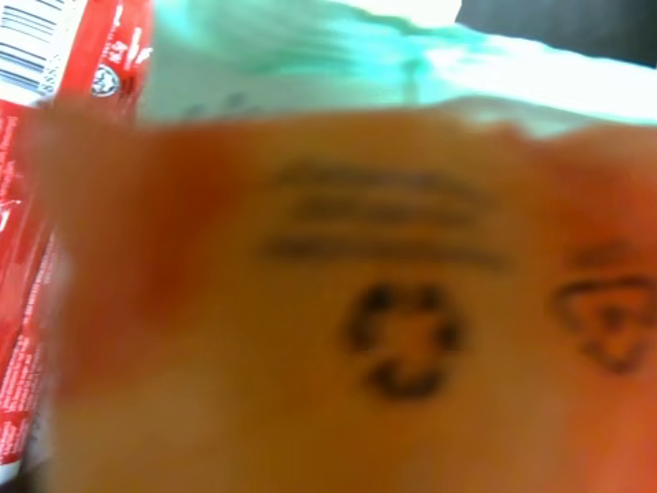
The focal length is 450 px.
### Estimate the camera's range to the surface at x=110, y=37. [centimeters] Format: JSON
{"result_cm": 11.7}

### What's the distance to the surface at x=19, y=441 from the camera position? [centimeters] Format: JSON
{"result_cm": 11.4}

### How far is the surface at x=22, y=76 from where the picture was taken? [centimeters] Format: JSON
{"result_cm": 11.2}

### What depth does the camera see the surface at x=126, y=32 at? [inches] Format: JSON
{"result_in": 4.7}

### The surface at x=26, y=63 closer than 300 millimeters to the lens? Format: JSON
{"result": true}

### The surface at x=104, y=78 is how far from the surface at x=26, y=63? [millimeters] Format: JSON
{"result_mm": 16}

